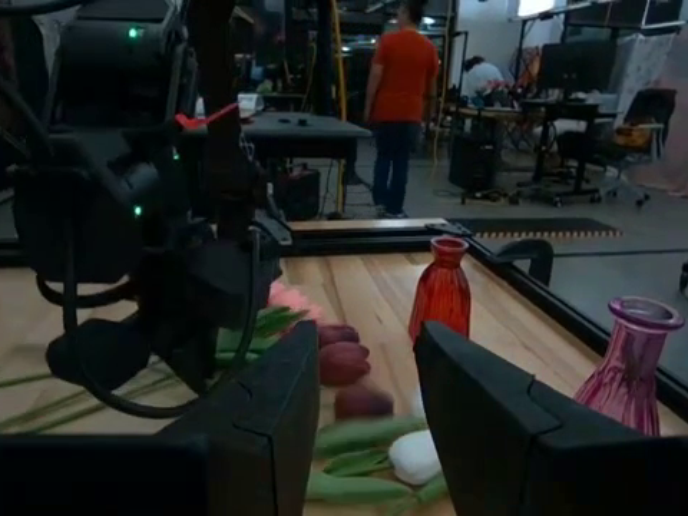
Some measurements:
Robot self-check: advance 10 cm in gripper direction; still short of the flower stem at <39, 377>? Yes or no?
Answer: yes
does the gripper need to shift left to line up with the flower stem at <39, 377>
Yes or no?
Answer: yes
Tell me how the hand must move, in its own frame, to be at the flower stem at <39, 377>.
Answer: left: 26.4 cm / down: 18.3 cm / forward: 24.6 cm
